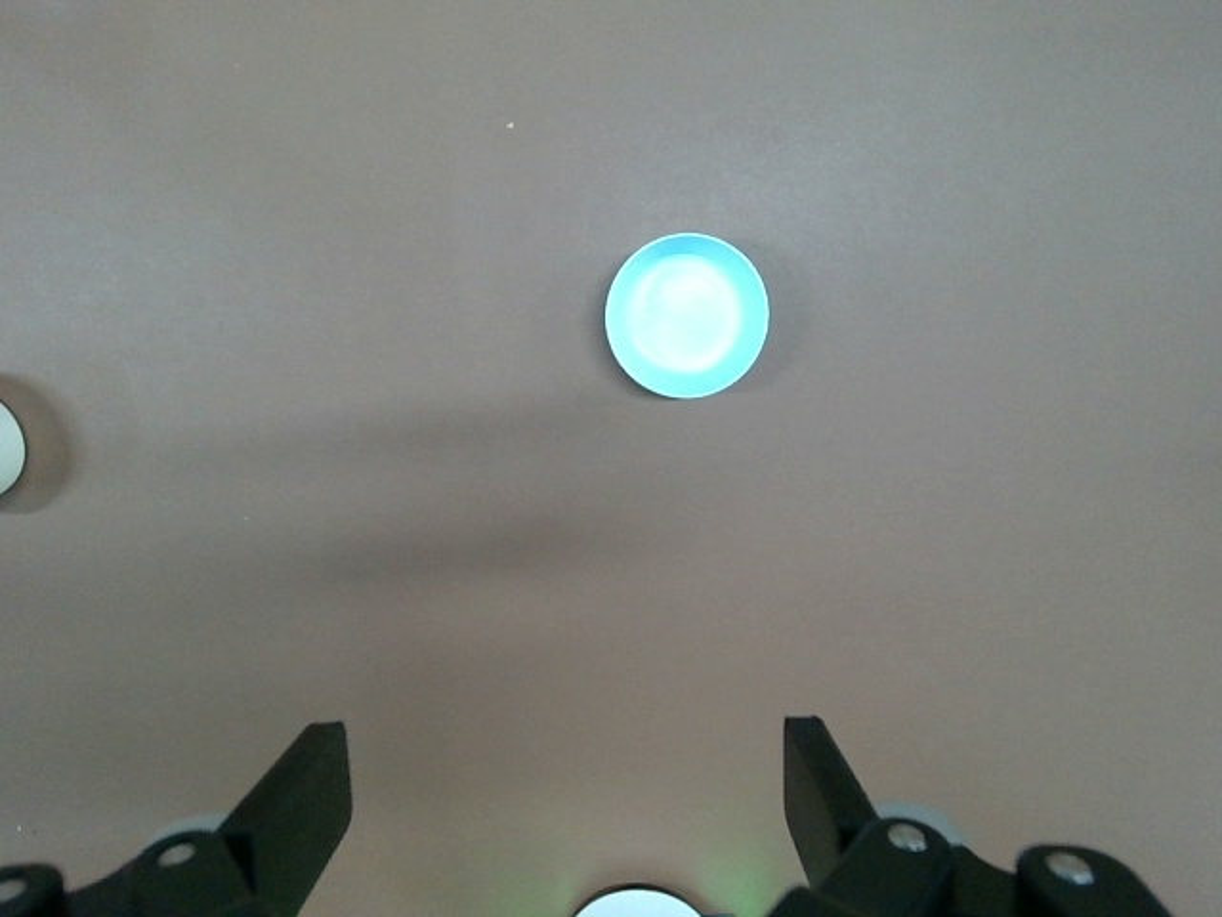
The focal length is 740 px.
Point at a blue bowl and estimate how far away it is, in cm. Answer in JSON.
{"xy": [690, 297], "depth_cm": 58.2}
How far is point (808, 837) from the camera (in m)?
0.127
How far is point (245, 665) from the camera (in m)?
0.675
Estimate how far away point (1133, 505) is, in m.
0.610
